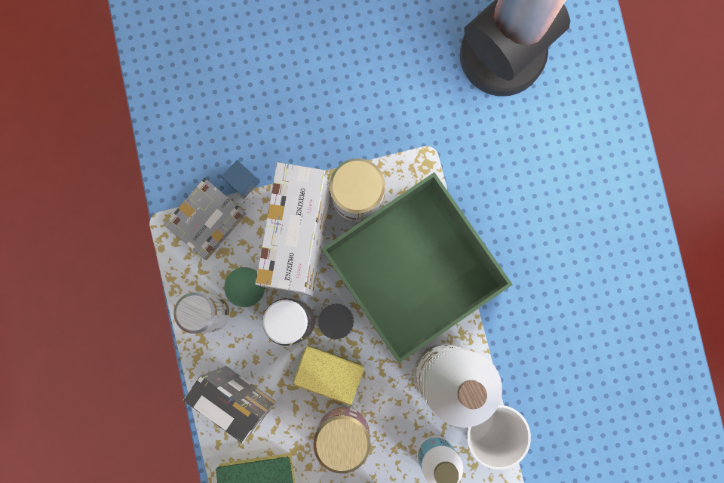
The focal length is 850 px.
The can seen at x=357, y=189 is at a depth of 112 centimetres.
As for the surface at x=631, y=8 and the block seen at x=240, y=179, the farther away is the surface at x=631, y=8.
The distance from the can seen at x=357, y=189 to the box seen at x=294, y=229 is 13 centimetres.
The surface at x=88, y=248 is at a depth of 216 centimetres.
